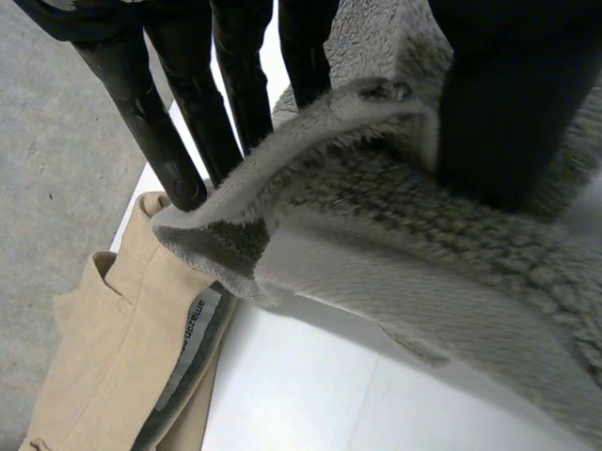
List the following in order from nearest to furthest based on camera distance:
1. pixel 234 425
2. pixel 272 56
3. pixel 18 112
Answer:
1. pixel 234 425
2. pixel 272 56
3. pixel 18 112

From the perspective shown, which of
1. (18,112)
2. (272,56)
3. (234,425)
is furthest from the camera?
(18,112)

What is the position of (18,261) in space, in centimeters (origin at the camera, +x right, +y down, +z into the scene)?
(-39.4, 4.6, 50.8)

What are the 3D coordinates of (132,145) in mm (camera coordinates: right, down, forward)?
(-267, -132, 578)

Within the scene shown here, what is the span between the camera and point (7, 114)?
1.591ft

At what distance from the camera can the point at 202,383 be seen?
0.199 metres

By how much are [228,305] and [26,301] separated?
1.555 ft

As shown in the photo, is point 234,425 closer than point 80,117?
Yes

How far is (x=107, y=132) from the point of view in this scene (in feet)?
1.827

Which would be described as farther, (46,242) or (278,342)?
(46,242)

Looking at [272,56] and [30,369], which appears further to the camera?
[30,369]

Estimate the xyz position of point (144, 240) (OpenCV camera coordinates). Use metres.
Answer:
(-0.078, 0.006, 0.183)

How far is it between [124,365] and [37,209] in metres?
0.448

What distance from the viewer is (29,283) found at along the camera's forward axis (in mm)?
518

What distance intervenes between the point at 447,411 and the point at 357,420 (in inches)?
1.35

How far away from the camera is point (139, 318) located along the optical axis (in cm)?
18.1

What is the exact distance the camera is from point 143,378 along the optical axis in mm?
178

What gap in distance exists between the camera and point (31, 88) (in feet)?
1.629

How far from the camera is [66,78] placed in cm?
51.9

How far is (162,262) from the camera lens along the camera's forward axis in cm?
17.9

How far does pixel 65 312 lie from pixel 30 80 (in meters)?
0.341

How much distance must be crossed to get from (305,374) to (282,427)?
2.5cm

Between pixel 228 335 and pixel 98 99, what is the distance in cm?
49.7
